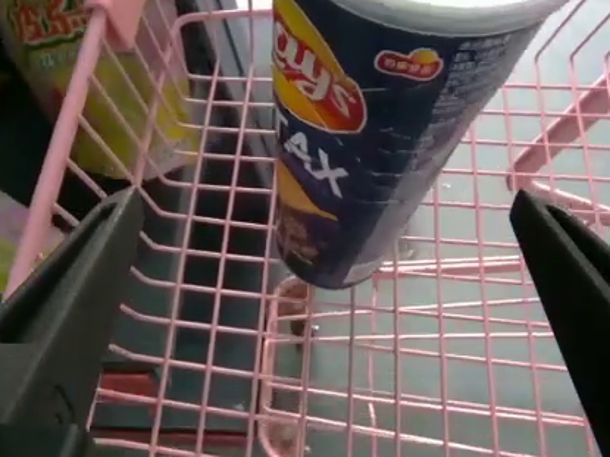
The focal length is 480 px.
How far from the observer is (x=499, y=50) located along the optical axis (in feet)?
0.339

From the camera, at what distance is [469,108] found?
127mm

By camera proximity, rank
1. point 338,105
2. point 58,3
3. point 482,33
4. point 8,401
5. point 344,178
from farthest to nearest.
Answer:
point 58,3 > point 344,178 > point 338,105 > point 482,33 > point 8,401

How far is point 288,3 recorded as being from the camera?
0.378 ft

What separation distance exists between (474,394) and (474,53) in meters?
0.824

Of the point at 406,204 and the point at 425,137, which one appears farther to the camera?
the point at 406,204

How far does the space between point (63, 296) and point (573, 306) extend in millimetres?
96

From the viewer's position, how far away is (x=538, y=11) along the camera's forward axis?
9.4 centimetres

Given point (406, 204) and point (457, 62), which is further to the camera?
point (406, 204)

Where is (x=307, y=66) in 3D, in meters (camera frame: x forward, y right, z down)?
(0.126, 0.001, -0.042)

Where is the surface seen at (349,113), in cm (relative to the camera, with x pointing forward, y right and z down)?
(12.9, 1.2, -3.0)

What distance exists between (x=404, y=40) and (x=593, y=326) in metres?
0.066

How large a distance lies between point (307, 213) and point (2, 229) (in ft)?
0.650

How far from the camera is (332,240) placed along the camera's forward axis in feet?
0.682

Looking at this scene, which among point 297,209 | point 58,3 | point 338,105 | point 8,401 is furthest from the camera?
point 58,3

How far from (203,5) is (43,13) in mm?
109

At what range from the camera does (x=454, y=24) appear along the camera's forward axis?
9.3cm

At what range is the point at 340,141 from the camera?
14.3cm

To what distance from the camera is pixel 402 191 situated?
0.165m

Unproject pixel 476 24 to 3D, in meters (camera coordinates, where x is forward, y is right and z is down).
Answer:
(0.093, 0.033, -0.039)

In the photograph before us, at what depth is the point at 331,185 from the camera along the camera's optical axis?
168mm

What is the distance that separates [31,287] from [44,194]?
0.105 metres
